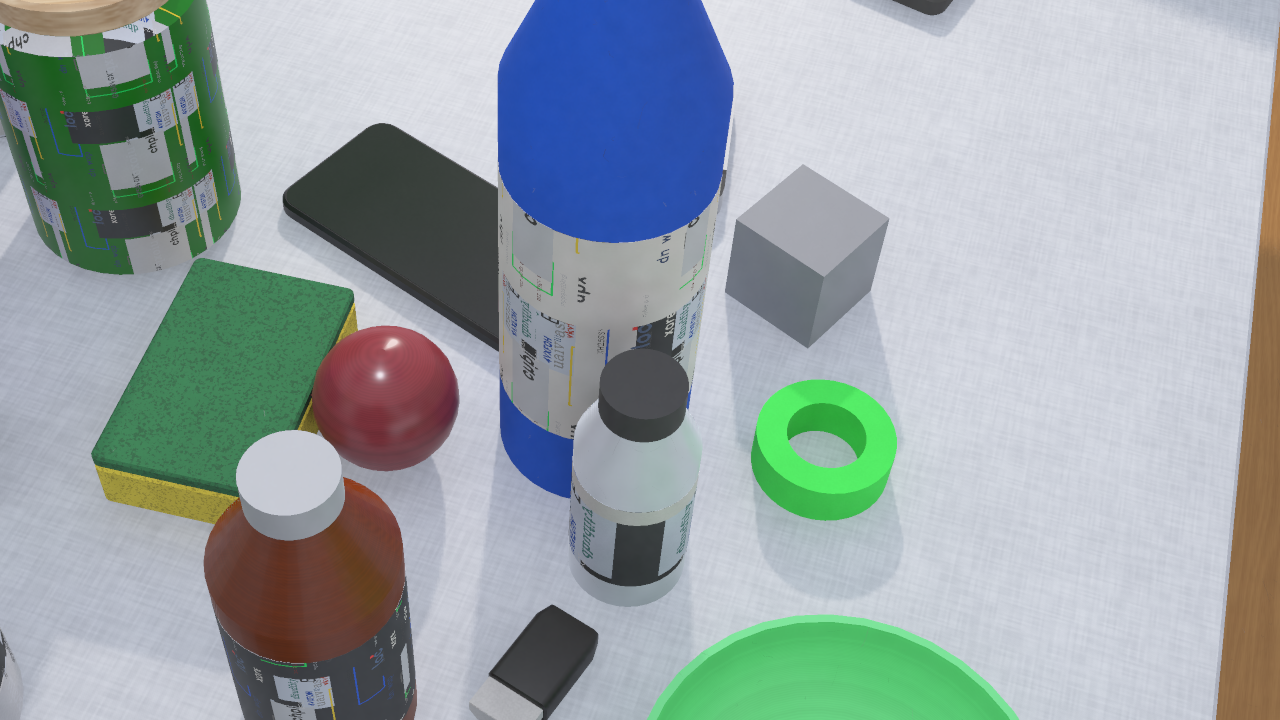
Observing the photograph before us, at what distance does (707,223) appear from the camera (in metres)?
0.543

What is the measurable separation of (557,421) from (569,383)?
0.025m

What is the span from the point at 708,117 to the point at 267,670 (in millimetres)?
219

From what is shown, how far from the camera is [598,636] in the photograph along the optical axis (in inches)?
23.27

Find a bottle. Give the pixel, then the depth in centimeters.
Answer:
(311,589), 47.6 centimeters

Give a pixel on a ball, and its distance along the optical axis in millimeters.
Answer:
(385, 398), 601 millimeters

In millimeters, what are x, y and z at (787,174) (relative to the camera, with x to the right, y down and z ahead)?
(70, -87, 762)

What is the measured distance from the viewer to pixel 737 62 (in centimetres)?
81.0

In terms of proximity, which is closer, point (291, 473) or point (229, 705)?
point (291, 473)

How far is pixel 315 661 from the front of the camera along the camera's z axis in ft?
1.616

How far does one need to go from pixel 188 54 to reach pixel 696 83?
0.238 metres

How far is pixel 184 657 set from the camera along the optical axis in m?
0.585

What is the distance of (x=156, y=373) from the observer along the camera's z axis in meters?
0.627

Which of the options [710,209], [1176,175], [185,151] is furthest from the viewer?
[1176,175]

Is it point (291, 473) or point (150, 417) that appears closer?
point (291, 473)

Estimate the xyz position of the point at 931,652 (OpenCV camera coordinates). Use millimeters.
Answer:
(102, 102, 564)

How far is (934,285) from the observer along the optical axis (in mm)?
723

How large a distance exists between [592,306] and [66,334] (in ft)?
0.845

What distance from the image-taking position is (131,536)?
0.616 meters
